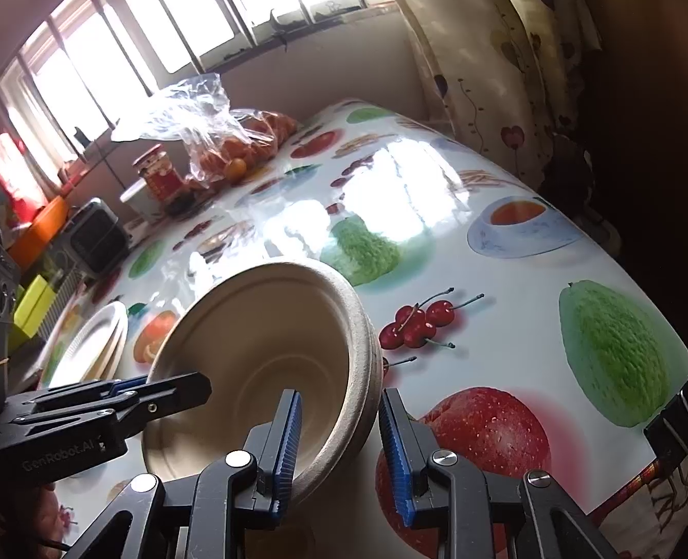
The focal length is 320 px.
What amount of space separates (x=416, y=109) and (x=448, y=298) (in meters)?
0.709

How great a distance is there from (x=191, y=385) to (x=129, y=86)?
2.745ft

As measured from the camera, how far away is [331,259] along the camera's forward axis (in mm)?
258

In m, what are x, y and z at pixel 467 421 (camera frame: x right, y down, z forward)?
(0.060, 0.067, 0.133)

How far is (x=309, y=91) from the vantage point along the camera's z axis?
0.655 m

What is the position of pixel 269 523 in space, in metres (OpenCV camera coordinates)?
(-0.018, 0.058, 0.058)

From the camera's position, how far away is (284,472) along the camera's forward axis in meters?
0.072

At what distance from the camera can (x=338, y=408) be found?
0.468 ft

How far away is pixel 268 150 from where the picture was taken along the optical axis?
51.1cm

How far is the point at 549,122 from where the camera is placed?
1.595 feet

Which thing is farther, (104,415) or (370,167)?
(370,167)

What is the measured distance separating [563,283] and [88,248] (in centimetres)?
67.6

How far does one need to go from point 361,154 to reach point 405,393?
0.317 meters

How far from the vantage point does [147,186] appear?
0.502 meters

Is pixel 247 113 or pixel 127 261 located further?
pixel 247 113

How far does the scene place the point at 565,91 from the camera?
0.570 metres

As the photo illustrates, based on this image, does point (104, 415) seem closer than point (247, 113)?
Yes

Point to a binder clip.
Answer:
[676, 424]
